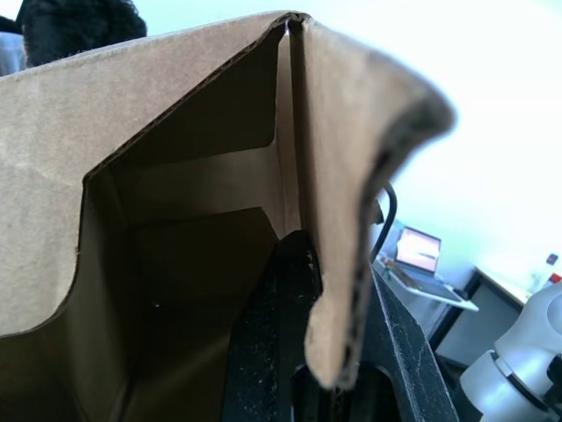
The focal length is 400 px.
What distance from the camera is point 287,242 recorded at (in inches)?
3.22

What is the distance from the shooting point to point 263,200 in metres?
0.14

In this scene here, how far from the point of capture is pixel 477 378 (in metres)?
0.35

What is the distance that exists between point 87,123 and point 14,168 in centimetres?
1.3

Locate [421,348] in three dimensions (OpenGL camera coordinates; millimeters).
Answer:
(23, -23, -66)

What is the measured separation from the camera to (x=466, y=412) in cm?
34.1

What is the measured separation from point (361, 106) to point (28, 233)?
0.05m

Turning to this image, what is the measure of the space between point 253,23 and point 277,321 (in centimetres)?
4.7

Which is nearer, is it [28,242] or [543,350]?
[28,242]

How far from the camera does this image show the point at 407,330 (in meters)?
0.07

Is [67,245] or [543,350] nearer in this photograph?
[67,245]

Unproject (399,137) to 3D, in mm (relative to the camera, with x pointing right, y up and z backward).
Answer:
(15, 9, -51)

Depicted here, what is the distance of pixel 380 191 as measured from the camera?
0.06m

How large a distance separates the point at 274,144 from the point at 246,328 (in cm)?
6.9

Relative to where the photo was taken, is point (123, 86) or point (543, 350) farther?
point (543, 350)

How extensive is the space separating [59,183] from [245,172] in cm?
8.0

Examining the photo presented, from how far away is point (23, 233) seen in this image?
0.05m

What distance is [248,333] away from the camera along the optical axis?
0.210ft

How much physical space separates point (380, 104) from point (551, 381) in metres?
0.36

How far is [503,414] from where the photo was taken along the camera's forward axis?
0.33 m

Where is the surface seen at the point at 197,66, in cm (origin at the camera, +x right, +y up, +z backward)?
(-1.2, 2.1, -5.7)
